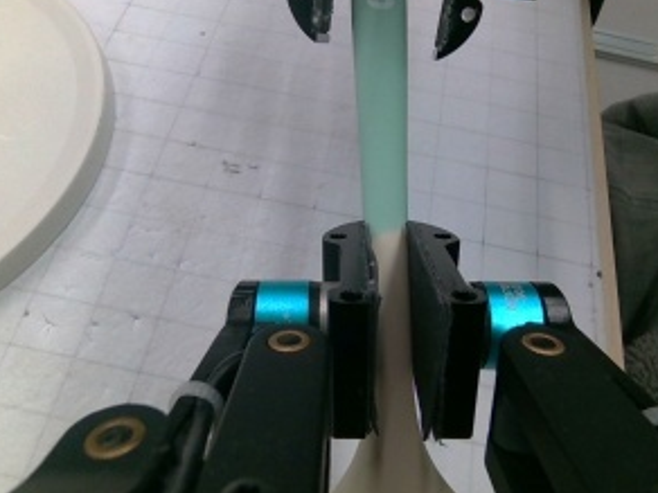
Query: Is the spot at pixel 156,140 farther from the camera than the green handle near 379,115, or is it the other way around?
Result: The spot at pixel 156,140.
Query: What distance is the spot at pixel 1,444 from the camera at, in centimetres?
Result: I'd estimate 16.0 centimetres.
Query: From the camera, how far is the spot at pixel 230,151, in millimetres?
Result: That's 215 millimetres.
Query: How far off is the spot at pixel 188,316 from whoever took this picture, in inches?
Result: The spot at pixel 188,316 sits about 7.2 inches away.
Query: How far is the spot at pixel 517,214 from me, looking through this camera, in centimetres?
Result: Roughly 21.1 centimetres.
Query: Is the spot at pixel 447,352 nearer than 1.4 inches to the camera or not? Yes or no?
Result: no
